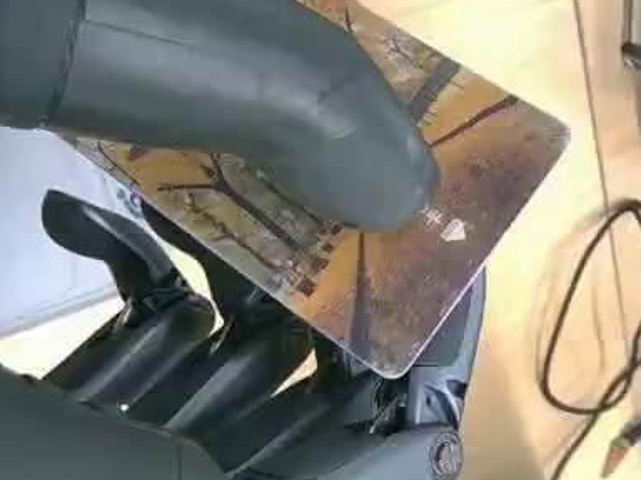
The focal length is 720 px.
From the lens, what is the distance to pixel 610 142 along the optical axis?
0.478m

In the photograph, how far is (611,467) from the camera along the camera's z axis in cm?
51.4

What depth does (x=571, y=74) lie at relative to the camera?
1.459 ft

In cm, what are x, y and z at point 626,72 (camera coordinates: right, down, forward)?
(21.0, -11.6, 48.2)

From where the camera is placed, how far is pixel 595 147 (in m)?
0.468

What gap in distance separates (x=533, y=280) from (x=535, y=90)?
0.116 metres

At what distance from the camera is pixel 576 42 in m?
0.444

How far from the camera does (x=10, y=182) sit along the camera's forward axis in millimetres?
258

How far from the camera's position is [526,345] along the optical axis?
445 mm

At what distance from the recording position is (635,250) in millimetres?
509

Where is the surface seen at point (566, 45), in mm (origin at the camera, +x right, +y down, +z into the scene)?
(152, -120, 438)

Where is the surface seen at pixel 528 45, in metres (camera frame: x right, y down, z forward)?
(0.122, -0.113, 0.418)

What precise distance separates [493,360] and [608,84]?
0.204 metres

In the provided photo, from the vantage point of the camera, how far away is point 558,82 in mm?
438
